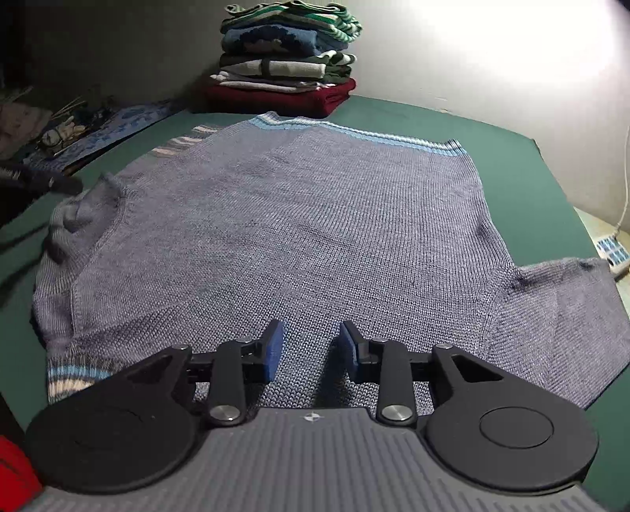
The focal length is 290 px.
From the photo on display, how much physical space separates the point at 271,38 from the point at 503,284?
0.514m

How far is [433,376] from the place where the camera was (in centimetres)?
8.4

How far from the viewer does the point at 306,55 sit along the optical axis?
432 millimetres

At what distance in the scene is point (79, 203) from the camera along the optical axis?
0.244m

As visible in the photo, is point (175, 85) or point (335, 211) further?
point (175, 85)

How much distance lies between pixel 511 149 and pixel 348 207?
1.395ft

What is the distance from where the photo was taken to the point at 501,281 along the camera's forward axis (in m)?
0.188

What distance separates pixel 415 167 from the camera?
332 millimetres

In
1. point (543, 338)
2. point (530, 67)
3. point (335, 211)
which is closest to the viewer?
point (543, 338)

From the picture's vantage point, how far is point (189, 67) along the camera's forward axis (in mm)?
692

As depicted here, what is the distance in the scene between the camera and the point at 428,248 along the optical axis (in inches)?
8.80

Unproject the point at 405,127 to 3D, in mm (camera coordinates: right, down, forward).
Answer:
(161, -227, 466)

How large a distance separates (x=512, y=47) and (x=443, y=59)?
0.178 meters

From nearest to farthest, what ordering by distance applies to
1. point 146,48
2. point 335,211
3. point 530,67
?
point 335,211, point 530,67, point 146,48

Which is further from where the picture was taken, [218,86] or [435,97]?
[435,97]

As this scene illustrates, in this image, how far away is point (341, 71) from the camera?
511 millimetres

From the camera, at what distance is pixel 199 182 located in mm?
292

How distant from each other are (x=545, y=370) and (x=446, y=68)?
25.27 inches

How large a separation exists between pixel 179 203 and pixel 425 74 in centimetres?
59.8

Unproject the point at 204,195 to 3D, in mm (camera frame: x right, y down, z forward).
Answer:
(-109, -60, 277)

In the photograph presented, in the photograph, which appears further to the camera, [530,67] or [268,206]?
[530,67]

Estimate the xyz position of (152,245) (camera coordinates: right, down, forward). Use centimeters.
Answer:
(-13.6, -0.9, 22.3)

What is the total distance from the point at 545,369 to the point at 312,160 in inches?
12.27
